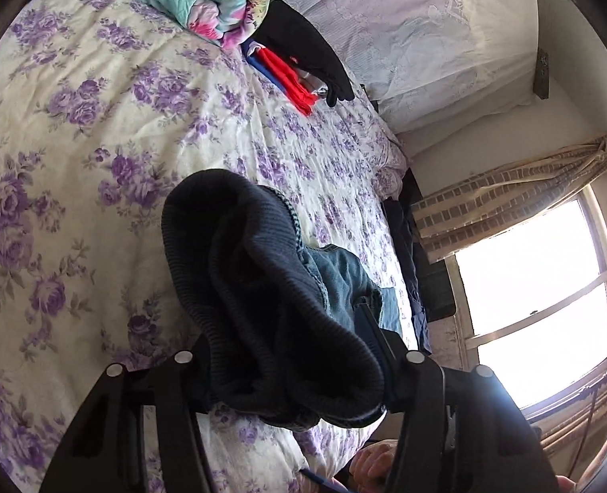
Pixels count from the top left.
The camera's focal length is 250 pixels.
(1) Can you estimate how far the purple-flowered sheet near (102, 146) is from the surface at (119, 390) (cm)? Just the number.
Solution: 12.9
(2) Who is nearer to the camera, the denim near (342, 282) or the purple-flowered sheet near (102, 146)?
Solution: purple-flowered sheet
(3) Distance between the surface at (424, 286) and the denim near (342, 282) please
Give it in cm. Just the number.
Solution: 94.7
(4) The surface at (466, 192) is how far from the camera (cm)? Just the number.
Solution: 85.3
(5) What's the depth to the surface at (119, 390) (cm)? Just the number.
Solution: 5.1
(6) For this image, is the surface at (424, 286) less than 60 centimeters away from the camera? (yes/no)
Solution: No
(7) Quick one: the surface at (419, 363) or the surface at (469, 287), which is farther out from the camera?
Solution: surface at (469, 287)
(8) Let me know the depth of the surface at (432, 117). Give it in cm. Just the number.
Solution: 87.1
